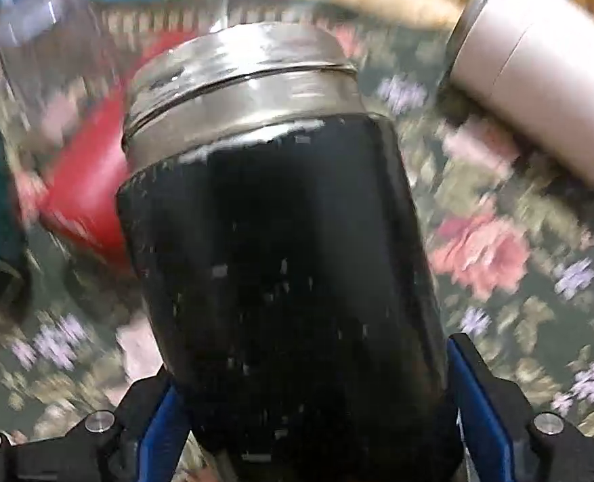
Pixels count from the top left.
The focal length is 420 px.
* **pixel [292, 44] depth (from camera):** 8.0 centimetres.
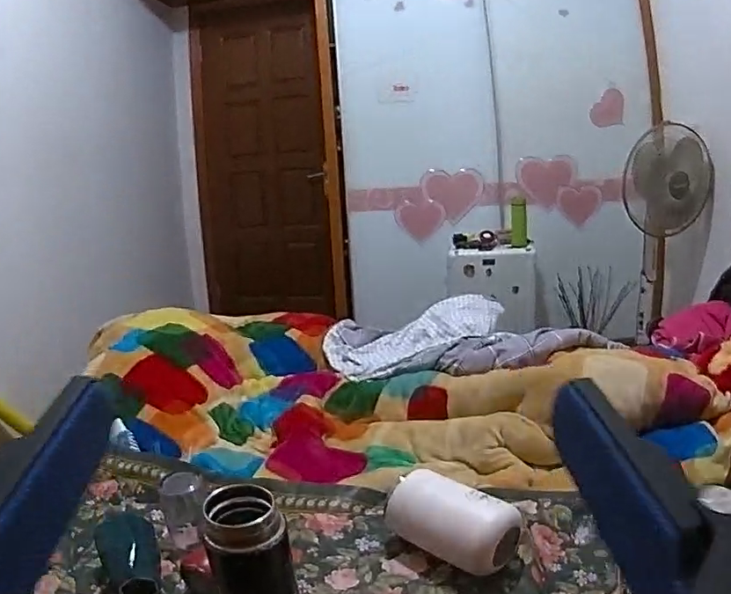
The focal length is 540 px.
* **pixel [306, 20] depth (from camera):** 285.4 centimetres.
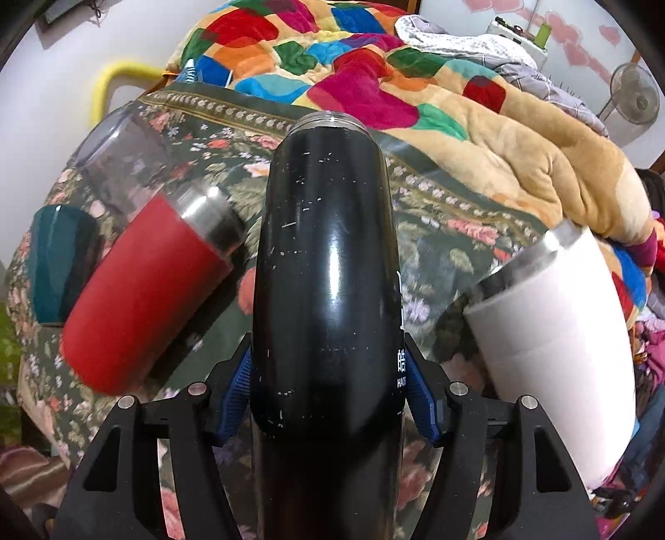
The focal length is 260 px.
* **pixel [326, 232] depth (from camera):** 9.2 centimetres.
